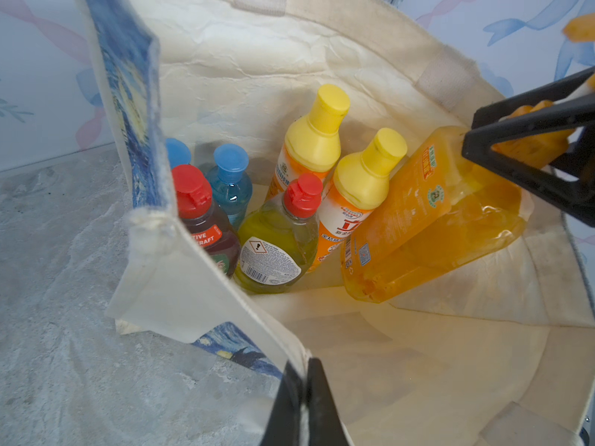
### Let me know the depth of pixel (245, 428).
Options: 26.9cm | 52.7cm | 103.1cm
26.9cm

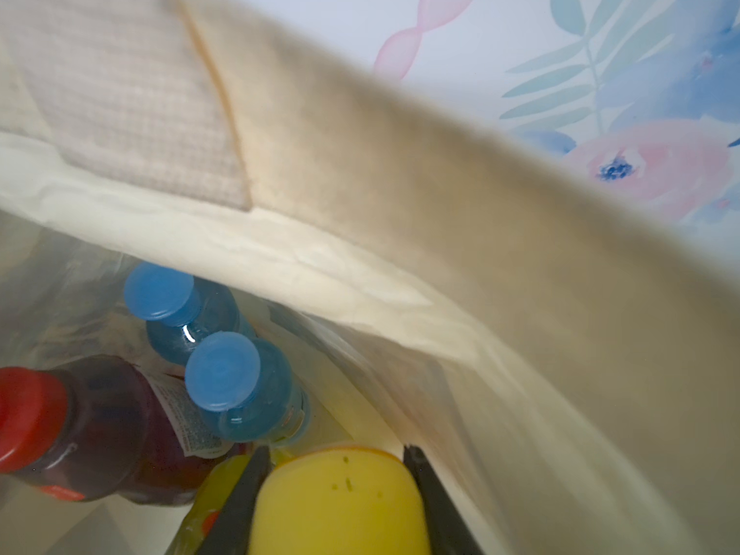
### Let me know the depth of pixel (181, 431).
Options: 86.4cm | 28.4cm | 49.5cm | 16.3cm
16.3cm

